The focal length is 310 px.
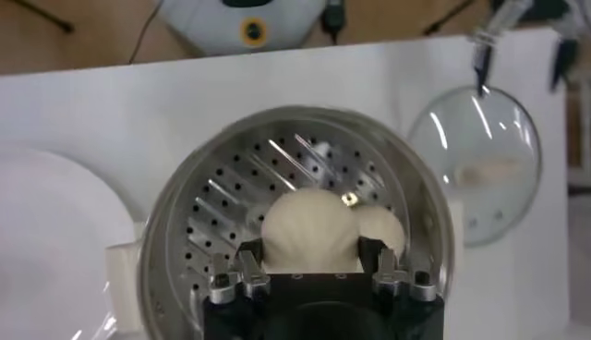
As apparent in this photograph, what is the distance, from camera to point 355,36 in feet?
4.066

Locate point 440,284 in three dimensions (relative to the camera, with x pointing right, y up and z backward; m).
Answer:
(0.146, -0.111, -0.309)

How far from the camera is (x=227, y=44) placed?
97.3 centimetres

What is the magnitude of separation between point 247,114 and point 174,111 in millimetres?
105

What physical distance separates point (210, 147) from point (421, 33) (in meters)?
1.336

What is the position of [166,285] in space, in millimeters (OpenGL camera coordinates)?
(-138, -116, -319)

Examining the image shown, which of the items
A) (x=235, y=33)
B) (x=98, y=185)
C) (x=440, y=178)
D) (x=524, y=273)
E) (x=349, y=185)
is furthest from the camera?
(x=235, y=33)

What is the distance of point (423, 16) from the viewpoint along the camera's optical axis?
4.218 ft

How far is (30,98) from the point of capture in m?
0.411

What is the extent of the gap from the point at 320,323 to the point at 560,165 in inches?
27.20

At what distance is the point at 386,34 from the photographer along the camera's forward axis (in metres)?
1.265

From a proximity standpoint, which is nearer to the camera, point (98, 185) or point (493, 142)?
point (98, 185)

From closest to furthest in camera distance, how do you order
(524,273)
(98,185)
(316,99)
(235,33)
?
(98,185) → (316,99) → (524,273) → (235,33)

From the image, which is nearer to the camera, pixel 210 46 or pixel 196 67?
pixel 196 67

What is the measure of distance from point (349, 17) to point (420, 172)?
1127 mm

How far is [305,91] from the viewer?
0.486 metres

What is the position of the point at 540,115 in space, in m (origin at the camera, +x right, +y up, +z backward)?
(0.463, 0.116, -0.574)

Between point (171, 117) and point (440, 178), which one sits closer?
point (171, 117)

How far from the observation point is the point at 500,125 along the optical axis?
555 mm

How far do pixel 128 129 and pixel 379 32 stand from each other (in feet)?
3.721

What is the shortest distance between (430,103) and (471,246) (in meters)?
0.271

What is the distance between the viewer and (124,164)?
440mm

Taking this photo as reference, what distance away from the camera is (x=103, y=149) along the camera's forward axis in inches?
17.07
